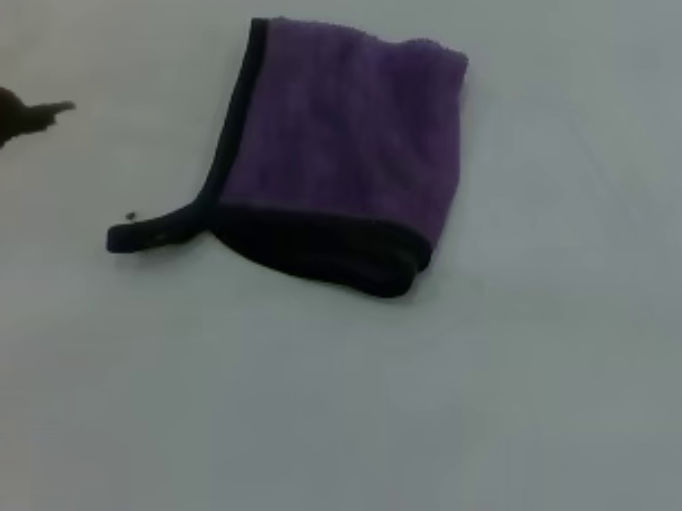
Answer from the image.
Q: Which has the larger distance to the camera, the spot at (259,458) or the spot at (185,41)?
A: The spot at (185,41)
Q: Distance from the spot at (653,238) to the spot at (185,41)?
A: 0.232 m
Q: For this image, determine the depth of the spot at (647,198).
A: 0.573 m
